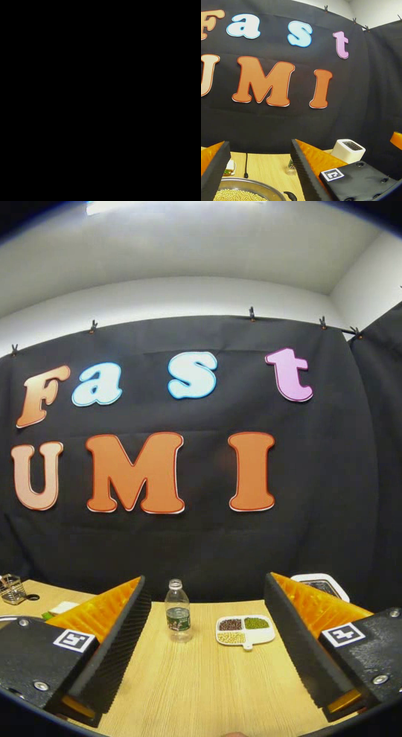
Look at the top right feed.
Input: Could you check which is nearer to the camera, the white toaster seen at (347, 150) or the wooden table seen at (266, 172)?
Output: Pretty sure it's the wooden table.
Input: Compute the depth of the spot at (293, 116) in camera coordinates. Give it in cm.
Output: The depth is 87.8 centimeters.
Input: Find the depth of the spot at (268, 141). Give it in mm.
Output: About 828 millimeters.
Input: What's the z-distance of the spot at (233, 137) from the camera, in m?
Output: 0.724 meters.
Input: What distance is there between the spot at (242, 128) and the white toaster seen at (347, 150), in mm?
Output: That's roughly 666 millimeters.
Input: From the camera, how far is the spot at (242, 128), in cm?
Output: It's roughly 74.1 centimeters from the lens.
